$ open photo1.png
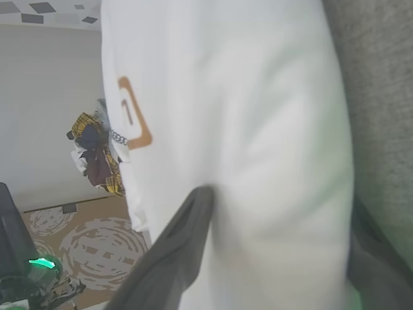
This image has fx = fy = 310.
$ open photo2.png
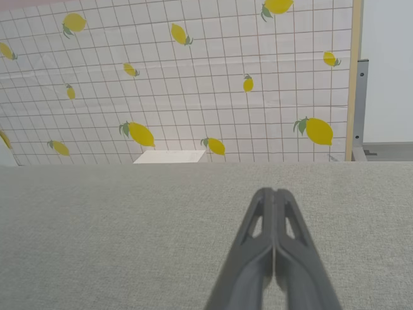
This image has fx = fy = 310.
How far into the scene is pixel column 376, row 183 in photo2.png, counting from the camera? 0.36 meters
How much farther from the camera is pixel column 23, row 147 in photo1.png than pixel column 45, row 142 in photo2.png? 0.33 meters
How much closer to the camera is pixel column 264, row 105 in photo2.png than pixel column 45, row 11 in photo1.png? 0.57 meters
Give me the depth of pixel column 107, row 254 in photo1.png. 1.70 meters
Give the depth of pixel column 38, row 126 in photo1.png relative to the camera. 1.64 meters
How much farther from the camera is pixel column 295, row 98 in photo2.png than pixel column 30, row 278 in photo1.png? 0.60 meters
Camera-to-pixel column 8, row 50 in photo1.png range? 1.62 meters
